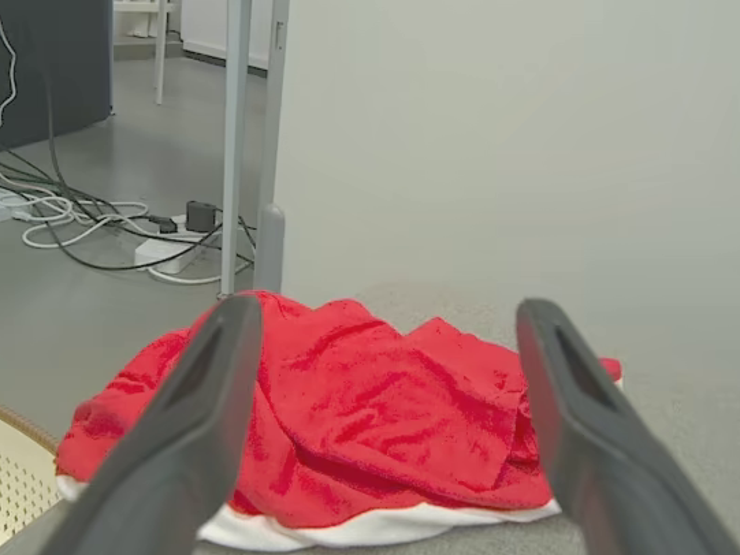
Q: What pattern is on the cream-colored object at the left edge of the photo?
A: Rows of small holes or dots
Q: Could you estimate how far point (183, 241) is from the camera in cm?
A: 141.8 cm.
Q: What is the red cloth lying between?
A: The red cloth is lying between the two gripper fingers.
Q: Can you tell how far the garment near (368, 424) is from the camera in cm?
A: 34.3 cm.
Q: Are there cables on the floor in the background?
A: Yes, several cables.
